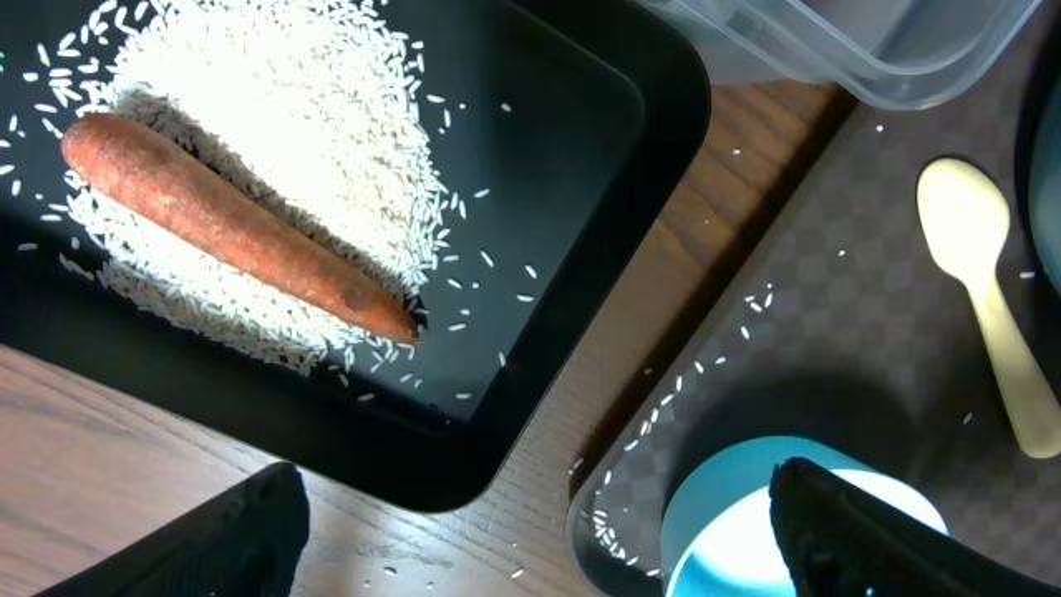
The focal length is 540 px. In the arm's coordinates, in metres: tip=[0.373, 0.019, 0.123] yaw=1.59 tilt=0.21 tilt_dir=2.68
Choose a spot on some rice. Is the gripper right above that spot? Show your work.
Rice: at (299, 116)
Spot straight below the gripper: (500, 298)
Offset right in the picture: about -0.072 m
Offset up in the picture: about 0.069 m
Picture right, in the arm's axes = (cos(yaw), sin(yaw)) = (cos(1.59), sin(1.59)) = (-0.019, 1.000)
Picture up, in the arm's axes = (-sin(yaw), cos(yaw)) = (-1.000, -0.019)
Move = offset right * picture right + offset up * picture up = -0.072 * (-0.019, 1.000) + 0.069 * (-1.000, -0.019) = (-0.068, -0.073) m
New position = tip + move = (0.373, 0.019) + (-0.068, -0.073) = (0.305, -0.054) m
Length of the move = sqrt((-0.068)^2 + (-0.073)^2) = 0.100 m
Lined up (within 0.02 m)? 0.100 >= 0.02, so no
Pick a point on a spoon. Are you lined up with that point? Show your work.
Spoon: at (993, 317)
Spot straight below the gripper: (500, 298)
Offset right in the picture: about 0.218 m
Offset up in the picture: about -0.010 m
Picture right, in the arm's axes = (cos(yaw), sin(yaw)) = (cos(1.59), sin(1.59)) = (-0.019, 1.000)
Picture up, in the arm's axes = (-sin(yaw), cos(yaw)) = (-1.000, -0.019)
Move = offset right * picture right + offset up * picture up = 0.218 * (-0.019, 1.000) + (-0.010) * (-1.000, -0.019) = (0.006, 0.218) m
New position = tip + move = (0.373, 0.019) + (0.006, 0.218) = (0.379, 0.237) m
Length of the move = sqrt(0.006^2 + 0.218^2) = 0.218 m
Lined up (within 0.02 m)? 0.218 >= 0.02, so no
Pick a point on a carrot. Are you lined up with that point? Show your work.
Carrot: at (231, 226)
Spot straight below the gripper: (500, 298)
Offset right in the picture: about -0.091 m
Offset up in the picture: about 0.033 m
Picture right, in the arm's axes = (cos(yaw), sin(yaw)) = (cos(1.59), sin(1.59)) = (-0.019, 1.000)
Picture up, in the arm's axes = (-sin(yaw), cos(yaw)) = (-1.000, -0.019)
Move = offset right * picture right + offset up * picture up = -0.091 * (-0.019, 1.000) + 0.033 * (-1.000, -0.019) = (-0.031, -0.092) m
New position = tip + move = (0.373, 0.019) + (-0.031, -0.092) = (0.342, -0.073) m
Length of the move = sqrt((-0.031)^2 + (-0.092)^2) = 0.097 m
Lined up (within 0.02 m)? 0.097 >= 0.02, so no
